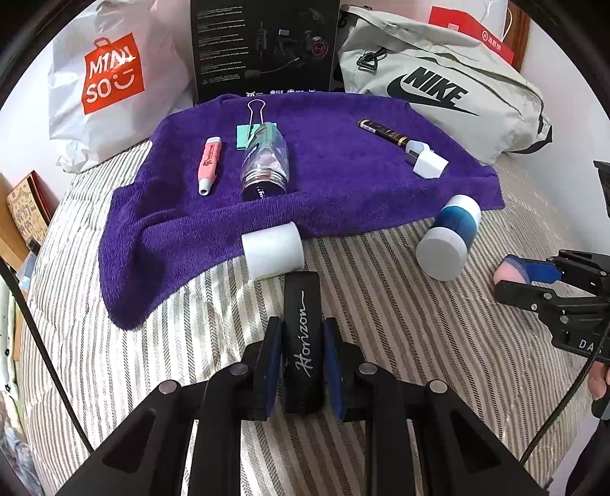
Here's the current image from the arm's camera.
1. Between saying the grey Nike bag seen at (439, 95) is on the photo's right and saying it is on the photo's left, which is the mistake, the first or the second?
the second
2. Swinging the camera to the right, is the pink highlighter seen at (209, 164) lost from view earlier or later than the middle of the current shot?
earlier
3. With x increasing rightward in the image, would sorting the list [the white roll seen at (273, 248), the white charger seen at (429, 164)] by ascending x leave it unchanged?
yes
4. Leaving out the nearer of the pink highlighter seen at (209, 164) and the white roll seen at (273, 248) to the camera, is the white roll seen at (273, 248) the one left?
no
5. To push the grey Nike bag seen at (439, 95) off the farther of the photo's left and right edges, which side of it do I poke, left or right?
right
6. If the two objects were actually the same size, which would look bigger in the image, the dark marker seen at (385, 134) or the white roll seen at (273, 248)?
the white roll
